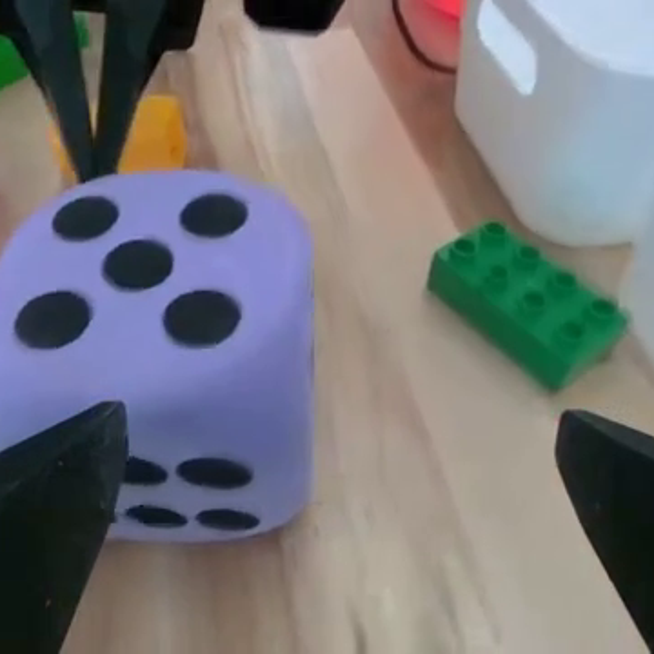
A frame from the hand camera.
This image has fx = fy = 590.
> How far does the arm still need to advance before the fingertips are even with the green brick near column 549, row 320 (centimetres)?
Approx. 9.2 cm.
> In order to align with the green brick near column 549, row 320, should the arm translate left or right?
Right.
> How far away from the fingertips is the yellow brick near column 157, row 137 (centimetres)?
Approx. 19.4 cm.
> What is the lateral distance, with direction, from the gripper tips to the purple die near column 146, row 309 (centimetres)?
Left: 4.1 cm.
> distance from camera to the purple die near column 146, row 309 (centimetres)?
Approx. 12.6 cm.
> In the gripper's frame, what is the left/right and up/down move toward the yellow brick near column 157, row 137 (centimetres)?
Left: 6.9 cm, then up: 4.3 cm.
